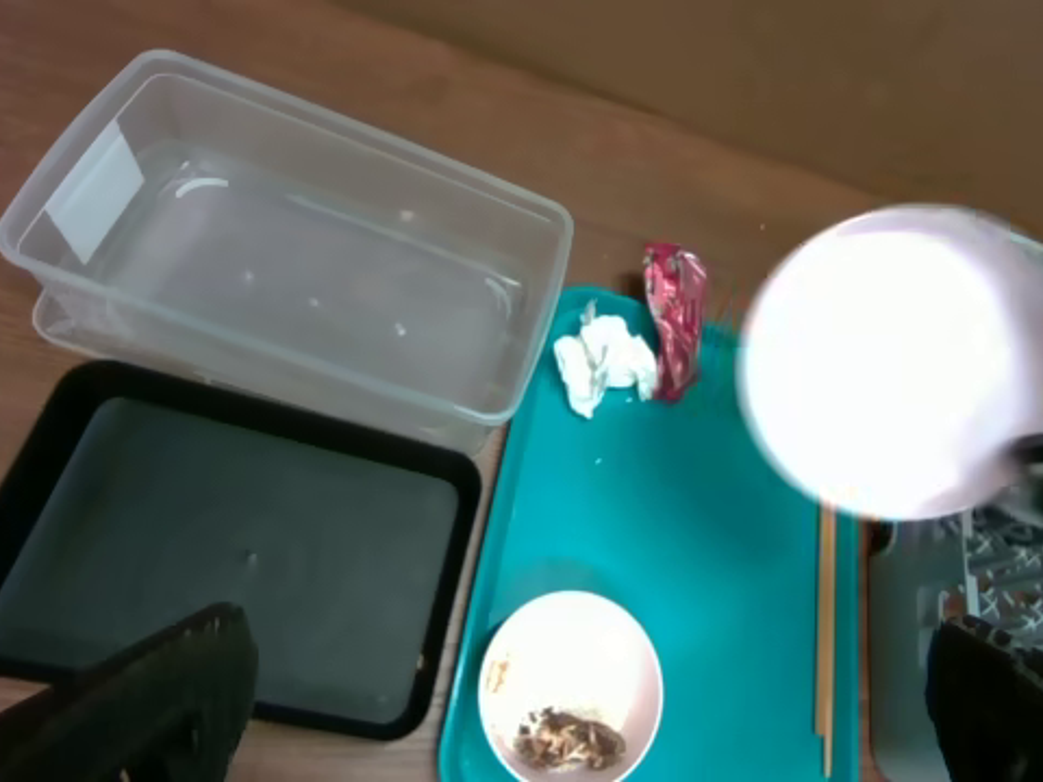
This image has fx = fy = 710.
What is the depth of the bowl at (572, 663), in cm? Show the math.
True span ≈ 12.0 cm
Edges: (479, 686), (661, 686)
Span in the image = 661 - 479 = 182 px
Distance from the camera = focal length · true span / span in the image = 710 · 12.0 / 182 = 46.8 cm
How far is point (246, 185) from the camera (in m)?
0.554
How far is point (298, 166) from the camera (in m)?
0.537
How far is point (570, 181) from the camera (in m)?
0.668
